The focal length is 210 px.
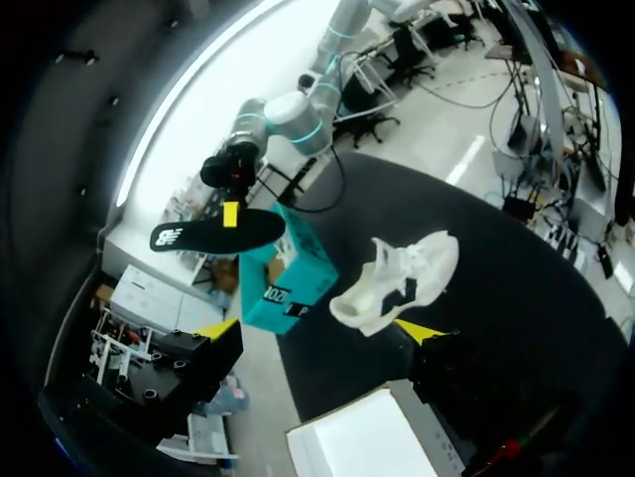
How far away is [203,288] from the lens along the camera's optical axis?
3.181 metres

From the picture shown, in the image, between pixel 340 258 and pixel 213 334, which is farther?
pixel 340 258

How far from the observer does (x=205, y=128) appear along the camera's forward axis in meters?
2.411

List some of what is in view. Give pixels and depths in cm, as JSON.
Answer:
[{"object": "shoe", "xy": [397, 284], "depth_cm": 35.3}, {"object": "insole", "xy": [217, 232], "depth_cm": 31.4}]

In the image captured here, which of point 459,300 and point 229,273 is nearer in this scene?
point 459,300

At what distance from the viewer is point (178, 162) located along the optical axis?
98.77 inches

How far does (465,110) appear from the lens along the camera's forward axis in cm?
136.0

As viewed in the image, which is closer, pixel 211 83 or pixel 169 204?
pixel 211 83

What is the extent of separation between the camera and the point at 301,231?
2.328 ft

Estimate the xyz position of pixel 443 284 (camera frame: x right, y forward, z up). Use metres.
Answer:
(0.237, 0.345, -0.077)

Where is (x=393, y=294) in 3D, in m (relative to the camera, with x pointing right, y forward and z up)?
(0.136, 0.359, -0.092)

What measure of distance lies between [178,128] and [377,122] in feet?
9.277

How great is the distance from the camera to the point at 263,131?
415mm

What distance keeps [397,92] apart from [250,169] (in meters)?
3.337

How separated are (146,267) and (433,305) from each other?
142.77 inches

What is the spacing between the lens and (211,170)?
13.53 inches

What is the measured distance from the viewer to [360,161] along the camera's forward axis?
31.96 inches

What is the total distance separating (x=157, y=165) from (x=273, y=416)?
3.658 meters
